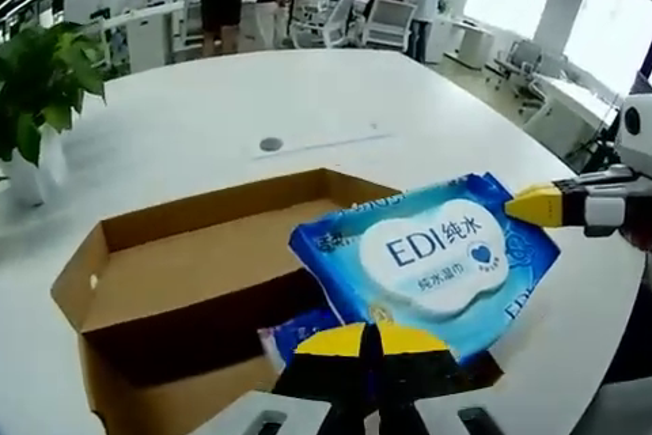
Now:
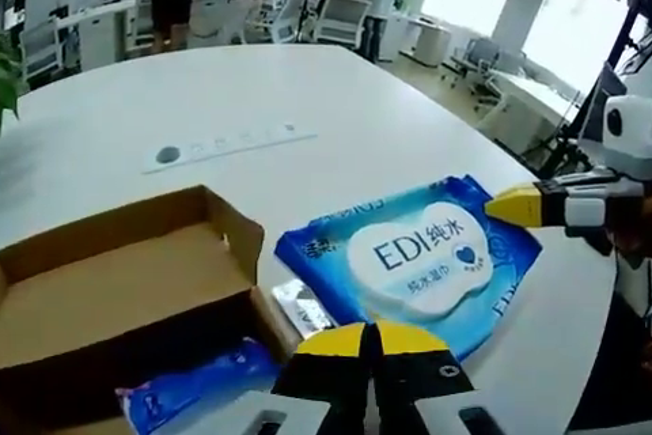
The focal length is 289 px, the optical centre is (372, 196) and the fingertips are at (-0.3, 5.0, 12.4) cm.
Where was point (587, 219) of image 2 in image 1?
[607, 219]
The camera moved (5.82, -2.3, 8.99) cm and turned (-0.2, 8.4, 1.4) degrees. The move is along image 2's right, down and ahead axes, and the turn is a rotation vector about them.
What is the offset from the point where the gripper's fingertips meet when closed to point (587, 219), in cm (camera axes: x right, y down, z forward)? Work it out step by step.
Match in image 1: (607, 219)
Lens distortion: too large to triangulate
Estimated depth ≈ 16.6 cm
Right of the camera ≈ 15.6 cm
Down from the camera ≈ 1.7 cm
Offset = (right, down, depth) - fingertips = (15.6, 1.7, 16.6) - (-0.3, 5.0, 12.4) = (15.9, -3.3, 4.2) cm
Between the fingers? no
